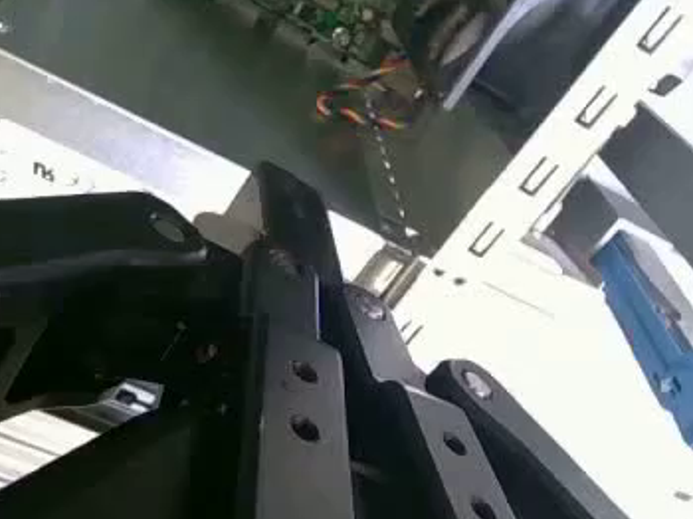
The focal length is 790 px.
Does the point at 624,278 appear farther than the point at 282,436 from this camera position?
Yes

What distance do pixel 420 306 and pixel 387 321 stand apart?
4.22 inches

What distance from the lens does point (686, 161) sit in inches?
12.89

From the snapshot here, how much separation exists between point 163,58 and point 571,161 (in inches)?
5.12

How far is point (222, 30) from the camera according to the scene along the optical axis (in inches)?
12.15

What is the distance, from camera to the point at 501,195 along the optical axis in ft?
0.695

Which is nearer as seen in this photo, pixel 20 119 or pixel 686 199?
pixel 20 119

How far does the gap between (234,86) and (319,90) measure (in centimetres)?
5.6

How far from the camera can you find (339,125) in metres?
0.293

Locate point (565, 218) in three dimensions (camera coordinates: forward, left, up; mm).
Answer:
(405, -108, 21)

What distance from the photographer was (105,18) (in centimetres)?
24.9

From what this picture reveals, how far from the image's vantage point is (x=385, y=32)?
0.332 meters

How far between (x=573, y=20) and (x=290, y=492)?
0.550 ft

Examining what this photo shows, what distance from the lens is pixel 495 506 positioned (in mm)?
86

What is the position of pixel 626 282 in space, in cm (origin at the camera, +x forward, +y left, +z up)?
(36.4, -12.3, -1.0)

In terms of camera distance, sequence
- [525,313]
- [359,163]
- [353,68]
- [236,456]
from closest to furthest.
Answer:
[236,456] → [359,163] → [353,68] → [525,313]

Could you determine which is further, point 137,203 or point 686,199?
point 686,199

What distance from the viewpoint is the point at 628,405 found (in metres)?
0.503

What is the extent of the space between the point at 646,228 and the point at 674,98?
6.2cm

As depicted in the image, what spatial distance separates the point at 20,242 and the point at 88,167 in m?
0.130

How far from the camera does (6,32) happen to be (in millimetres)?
203

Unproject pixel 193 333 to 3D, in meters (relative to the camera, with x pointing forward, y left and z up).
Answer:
(0.110, 0.022, -0.011)

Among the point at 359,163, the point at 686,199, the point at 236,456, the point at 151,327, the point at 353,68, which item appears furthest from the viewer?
the point at 353,68
